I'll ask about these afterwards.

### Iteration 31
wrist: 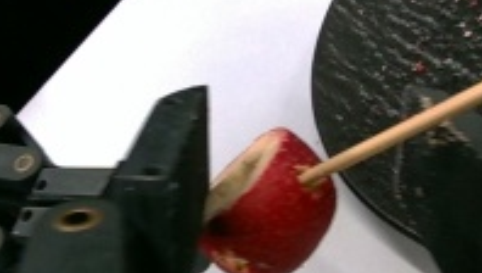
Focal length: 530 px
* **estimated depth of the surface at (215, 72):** 328 millimetres
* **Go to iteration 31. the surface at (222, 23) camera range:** 358 millimetres

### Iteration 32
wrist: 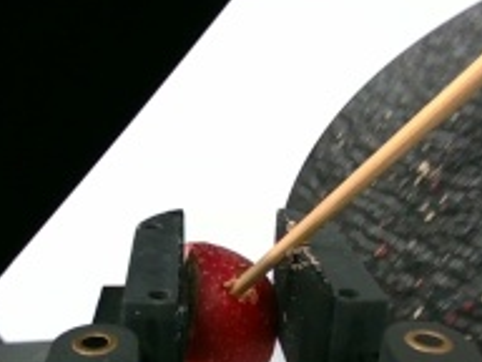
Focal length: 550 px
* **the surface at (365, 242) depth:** 227 millimetres
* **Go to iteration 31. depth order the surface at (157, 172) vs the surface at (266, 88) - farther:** The surface at (266, 88)
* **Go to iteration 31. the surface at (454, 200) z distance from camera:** 84 millimetres
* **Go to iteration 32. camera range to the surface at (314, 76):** 372 millimetres
